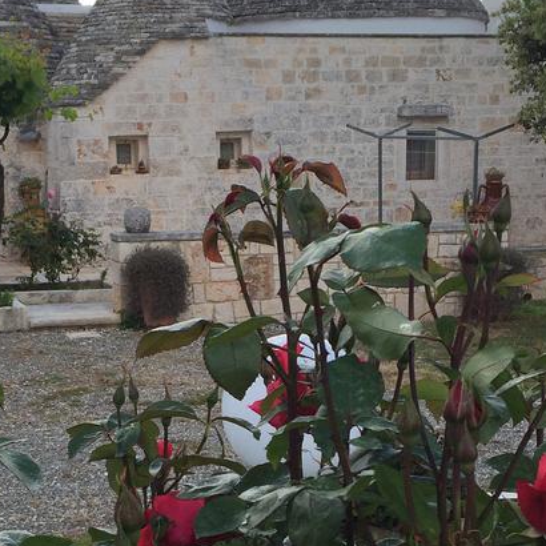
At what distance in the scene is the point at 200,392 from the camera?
907 cm

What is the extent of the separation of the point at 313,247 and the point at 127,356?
384 inches

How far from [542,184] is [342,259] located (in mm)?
17487

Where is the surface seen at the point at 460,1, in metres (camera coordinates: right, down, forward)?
(3.18, -4.61, 19.57)

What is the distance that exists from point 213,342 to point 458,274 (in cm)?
33

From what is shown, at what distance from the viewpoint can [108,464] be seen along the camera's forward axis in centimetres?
162

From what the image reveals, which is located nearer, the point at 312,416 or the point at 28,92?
the point at 312,416

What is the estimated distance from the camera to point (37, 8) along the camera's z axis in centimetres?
2036

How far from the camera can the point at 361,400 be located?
1.38 metres

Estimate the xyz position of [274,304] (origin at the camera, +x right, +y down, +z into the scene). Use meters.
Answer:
(0.02, 0.36, 13.23)

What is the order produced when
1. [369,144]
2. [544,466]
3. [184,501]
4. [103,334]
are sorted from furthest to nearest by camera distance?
[369,144] → [103,334] → [184,501] → [544,466]

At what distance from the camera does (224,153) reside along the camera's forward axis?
17.4 m

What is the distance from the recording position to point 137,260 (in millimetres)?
12437

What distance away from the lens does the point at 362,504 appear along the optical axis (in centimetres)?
146

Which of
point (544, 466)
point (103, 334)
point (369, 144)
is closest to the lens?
point (544, 466)

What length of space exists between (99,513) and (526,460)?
511 centimetres

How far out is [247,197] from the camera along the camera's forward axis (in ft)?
5.10

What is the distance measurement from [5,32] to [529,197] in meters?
8.83

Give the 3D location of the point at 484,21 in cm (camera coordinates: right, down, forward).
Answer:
(359, -427, 1958)

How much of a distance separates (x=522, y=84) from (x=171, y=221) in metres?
5.56

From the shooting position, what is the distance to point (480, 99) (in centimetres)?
1807

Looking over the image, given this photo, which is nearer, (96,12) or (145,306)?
(145,306)

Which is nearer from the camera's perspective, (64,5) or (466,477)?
(466,477)
